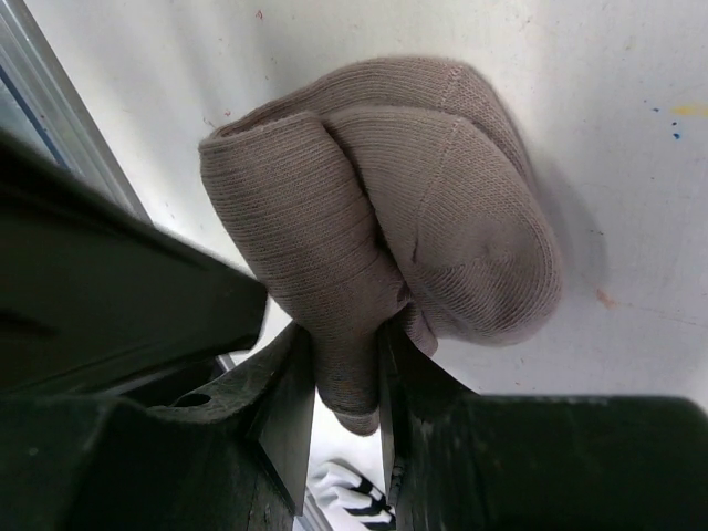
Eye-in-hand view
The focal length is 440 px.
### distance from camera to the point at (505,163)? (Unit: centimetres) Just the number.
9.7

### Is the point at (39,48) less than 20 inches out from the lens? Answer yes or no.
yes

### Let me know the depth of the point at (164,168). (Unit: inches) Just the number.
8.3

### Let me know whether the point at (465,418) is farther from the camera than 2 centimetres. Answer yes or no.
yes

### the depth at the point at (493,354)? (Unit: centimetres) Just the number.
14.3

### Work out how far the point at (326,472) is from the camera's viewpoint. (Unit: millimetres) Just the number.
324

